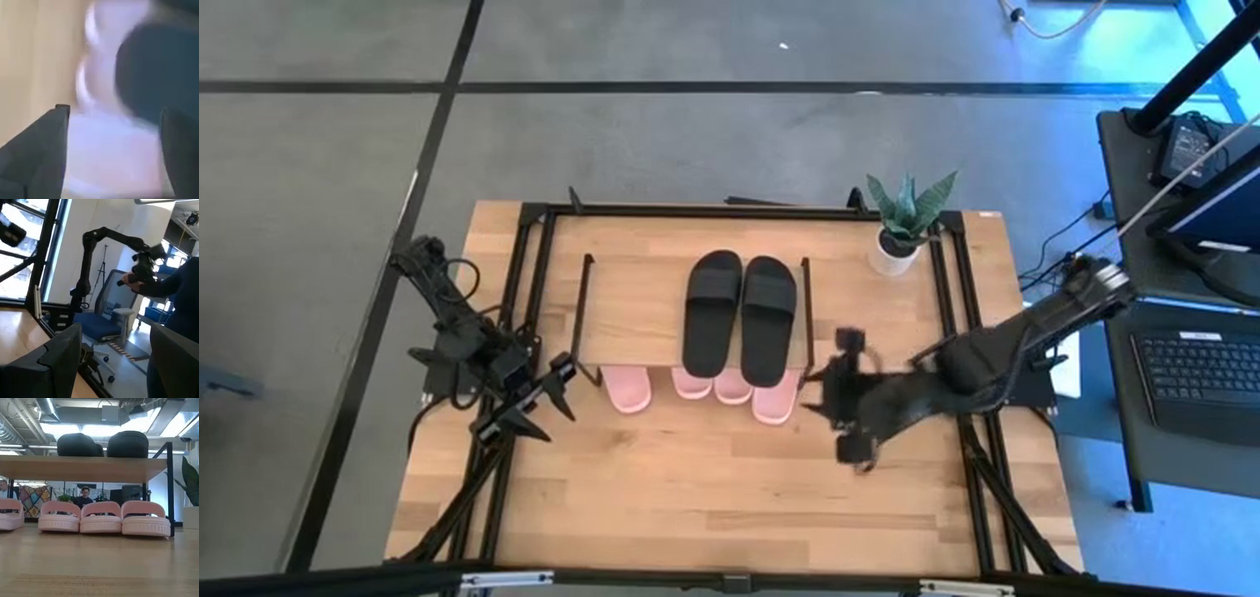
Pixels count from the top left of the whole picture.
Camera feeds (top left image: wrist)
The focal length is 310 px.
For this image, is pixel <42, 131> less than 4.8 centimeters away from the camera?
No.
Tell me the distance from the camera to pixel <95, 102>.
I'd say 36.0 centimeters.
What is the direct line distance between pixel <61, 133> and pixel <95, 102>?
The distance is about 26.7 centimeters.
Which of these is closer to the viewer: pixel <163, 165> or pixel <61, 133>?
It's pixel <61, 133>.
